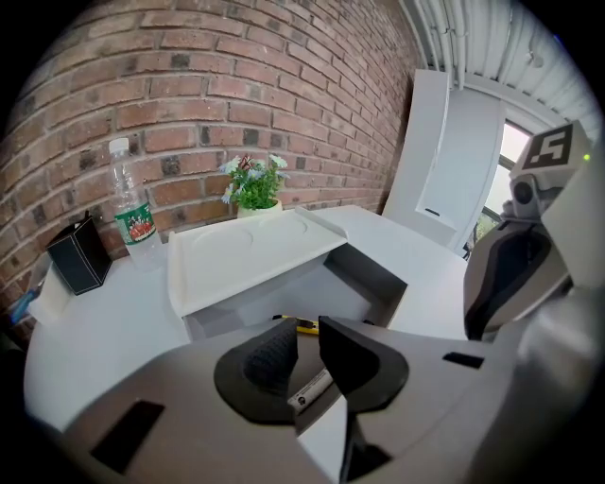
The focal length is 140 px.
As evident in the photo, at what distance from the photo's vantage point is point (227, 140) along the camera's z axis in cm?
26.8

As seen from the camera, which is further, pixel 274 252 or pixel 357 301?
pixel 357 301

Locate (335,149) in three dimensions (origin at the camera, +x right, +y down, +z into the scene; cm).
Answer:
(12.1, -38.7, 51.6)

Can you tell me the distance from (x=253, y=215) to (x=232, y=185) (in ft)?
0.235

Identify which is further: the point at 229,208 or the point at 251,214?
the point at 229,208

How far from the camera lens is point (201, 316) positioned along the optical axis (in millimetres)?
121

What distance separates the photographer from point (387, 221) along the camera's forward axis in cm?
58.1

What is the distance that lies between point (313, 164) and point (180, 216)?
1.477ft

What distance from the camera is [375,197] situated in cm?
104.5

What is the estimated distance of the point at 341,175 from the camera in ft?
2.050

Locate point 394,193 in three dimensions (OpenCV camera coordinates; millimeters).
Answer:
(725, -416, 1018)

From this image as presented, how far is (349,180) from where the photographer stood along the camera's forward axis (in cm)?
68.3

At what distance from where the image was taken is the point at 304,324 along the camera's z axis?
6.07 inches

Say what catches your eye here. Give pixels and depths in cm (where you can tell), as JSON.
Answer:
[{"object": "water bottle", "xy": [132, 214]}, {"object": "black holder", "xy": [78, 255]}, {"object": "small potted plant", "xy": [253, 184], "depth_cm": 26.2}, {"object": "knife", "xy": [303, 325], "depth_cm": 15.4}]

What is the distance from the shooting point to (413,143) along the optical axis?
2.554 ft

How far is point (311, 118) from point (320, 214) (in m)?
0.337

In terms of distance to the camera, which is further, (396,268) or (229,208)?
(229,208)

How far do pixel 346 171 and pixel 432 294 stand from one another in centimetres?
61.4
